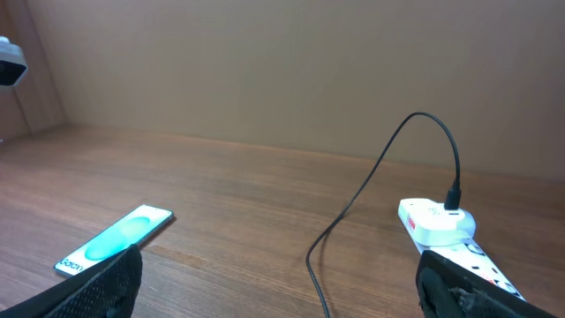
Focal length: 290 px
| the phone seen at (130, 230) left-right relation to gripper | left |
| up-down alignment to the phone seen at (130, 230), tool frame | down 19 cm |
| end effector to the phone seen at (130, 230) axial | 25 cm |
